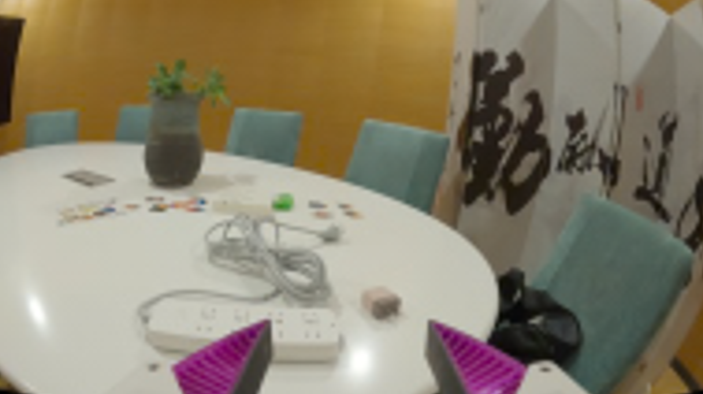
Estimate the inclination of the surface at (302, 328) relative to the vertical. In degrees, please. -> approximately 87°
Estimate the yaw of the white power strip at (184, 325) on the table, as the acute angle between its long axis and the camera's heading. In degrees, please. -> approximately 78°
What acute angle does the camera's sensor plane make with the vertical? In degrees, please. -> approximately 15°
